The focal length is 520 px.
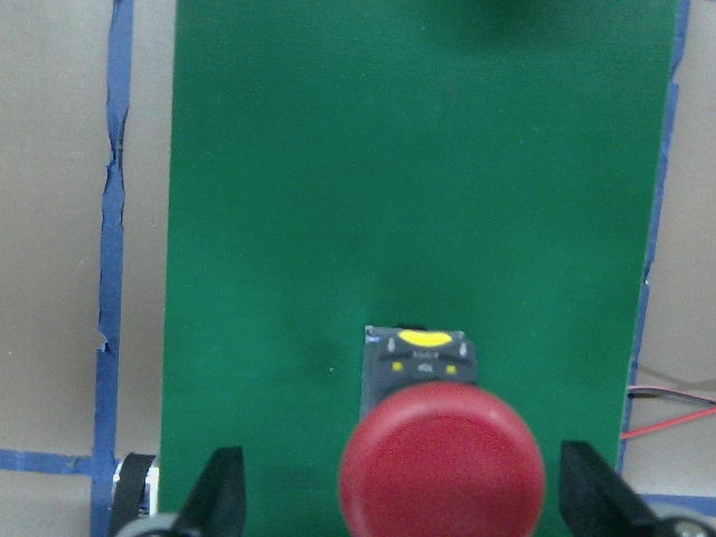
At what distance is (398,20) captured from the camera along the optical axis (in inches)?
6.12

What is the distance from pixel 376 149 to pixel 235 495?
105mm

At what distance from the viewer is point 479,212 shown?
0.162m

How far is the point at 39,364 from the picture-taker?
23.7cm

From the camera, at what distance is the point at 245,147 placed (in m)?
0.157

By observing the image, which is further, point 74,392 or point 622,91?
point 74,392

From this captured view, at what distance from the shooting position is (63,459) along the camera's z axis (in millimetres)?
241

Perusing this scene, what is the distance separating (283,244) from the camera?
0.526 ft

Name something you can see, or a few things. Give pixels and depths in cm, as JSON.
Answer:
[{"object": "red cap", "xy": [442, 461], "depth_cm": 13.4}]

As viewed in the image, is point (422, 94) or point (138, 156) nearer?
point (422, 94)

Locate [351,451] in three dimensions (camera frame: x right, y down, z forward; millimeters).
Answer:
(-2, 49, 141)

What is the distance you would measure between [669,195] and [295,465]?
0.196 meters

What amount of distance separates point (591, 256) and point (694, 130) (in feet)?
0.374

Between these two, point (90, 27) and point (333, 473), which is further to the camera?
point (90, 27)

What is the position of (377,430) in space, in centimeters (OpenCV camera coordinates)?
(0.5, 4.3, 13.7)

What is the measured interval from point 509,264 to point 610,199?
3.7 cm

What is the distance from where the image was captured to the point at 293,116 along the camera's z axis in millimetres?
157

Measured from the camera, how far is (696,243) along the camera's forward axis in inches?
9.18
